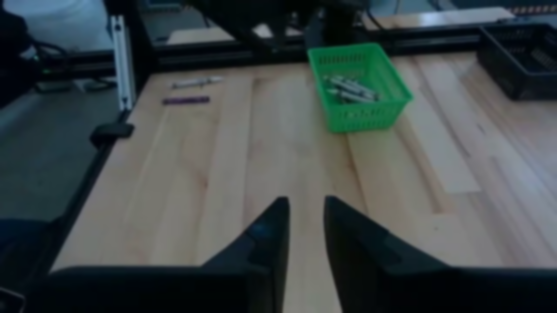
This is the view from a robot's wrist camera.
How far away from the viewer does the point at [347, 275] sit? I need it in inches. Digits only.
3.3
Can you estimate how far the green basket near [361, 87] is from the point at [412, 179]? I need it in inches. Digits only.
6.8
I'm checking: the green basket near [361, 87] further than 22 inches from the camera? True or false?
false
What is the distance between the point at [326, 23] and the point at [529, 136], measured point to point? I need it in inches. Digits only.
13.8
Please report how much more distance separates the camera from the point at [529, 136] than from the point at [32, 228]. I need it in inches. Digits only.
2.4
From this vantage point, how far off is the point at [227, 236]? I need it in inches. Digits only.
11.9
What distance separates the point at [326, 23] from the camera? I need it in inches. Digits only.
19.5
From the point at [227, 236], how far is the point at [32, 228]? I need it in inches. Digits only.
8.6
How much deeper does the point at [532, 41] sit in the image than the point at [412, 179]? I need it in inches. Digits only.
6.4
